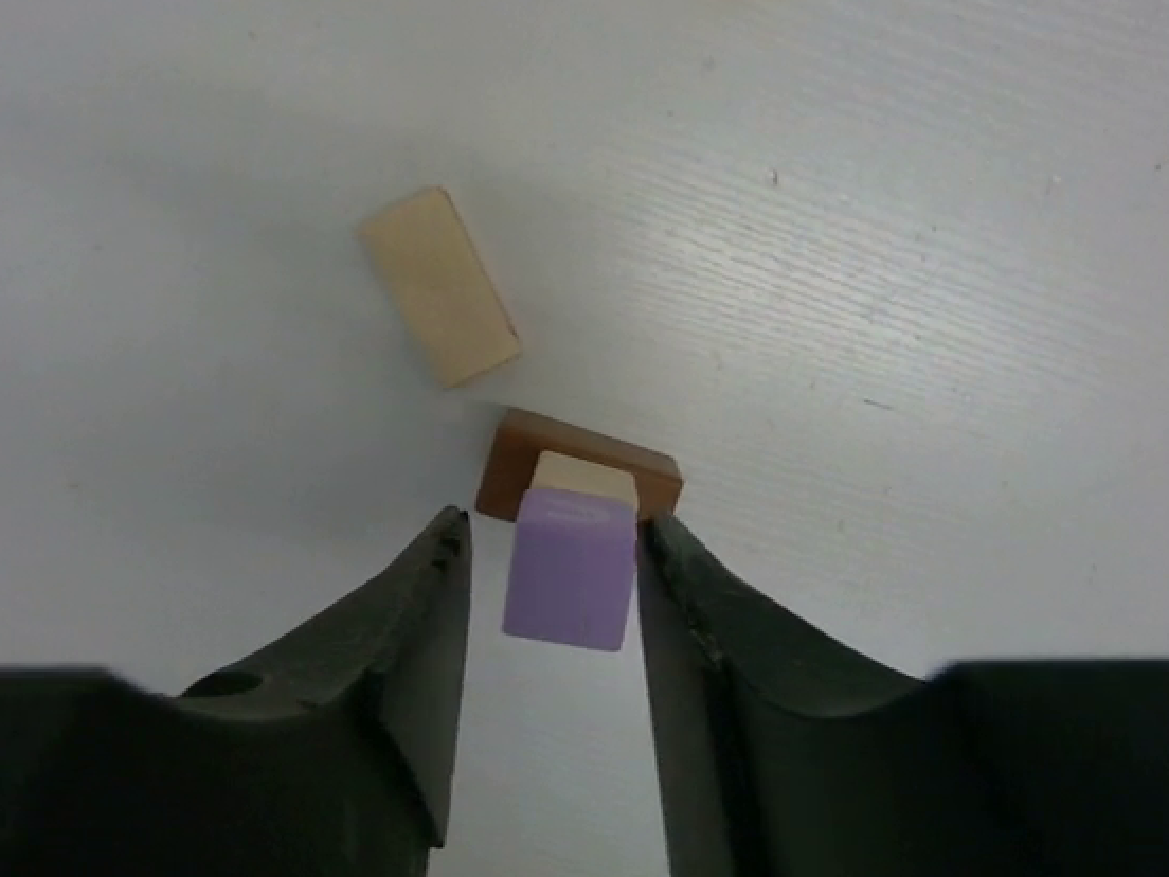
A gripper closing on the loose light tan block located at (437, 287) needs an opening of about 30 mm.
Seen from the camera, the purple block located at (570, 568) lies at a depth of 197 mm.
Along its longest axis, the loose light tan block located at (437, 287) measures 59 mm.
From the viewpoint of this photo, the loose light tan block located at (437, 287) is 262 mm away.
